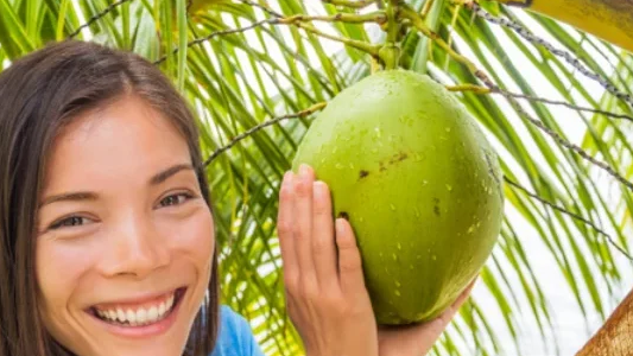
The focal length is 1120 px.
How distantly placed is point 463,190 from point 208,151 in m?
0.70

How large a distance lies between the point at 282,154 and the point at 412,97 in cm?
63

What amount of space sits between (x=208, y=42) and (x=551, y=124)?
0.40 m

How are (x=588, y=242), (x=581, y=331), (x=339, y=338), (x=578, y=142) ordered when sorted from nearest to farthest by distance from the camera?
(x=339, y=338) < (x=588, y=242) < (x=578, y=142) < (x=581, y=331)

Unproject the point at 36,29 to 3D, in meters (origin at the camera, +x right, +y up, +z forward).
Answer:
(-0.28, 0.15, 1.10)

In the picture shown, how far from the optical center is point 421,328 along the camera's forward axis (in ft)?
2.96

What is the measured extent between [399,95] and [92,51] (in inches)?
15.3

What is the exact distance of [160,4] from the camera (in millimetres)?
951

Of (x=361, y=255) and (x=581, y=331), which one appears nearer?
(x=361, y=255)

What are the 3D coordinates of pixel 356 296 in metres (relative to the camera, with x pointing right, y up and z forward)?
(0.03, -0.08, 0.74)

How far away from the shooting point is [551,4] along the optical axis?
926 millimetres

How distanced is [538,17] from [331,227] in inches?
28.4

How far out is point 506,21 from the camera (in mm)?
539

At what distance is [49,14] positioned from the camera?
124 cm

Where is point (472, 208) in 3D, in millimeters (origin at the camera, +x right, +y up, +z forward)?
(90, -18, 655)

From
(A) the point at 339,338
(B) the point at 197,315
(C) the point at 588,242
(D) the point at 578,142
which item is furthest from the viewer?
(D) the point at 578,142

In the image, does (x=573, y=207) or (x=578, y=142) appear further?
(x=578, y=142)

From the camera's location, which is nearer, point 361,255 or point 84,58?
point 361,255

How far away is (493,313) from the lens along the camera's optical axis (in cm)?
600

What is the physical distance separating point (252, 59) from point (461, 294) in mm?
613

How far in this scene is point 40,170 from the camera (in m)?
0.86

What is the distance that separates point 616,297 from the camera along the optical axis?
5.46ft

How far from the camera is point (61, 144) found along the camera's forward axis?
0.87m
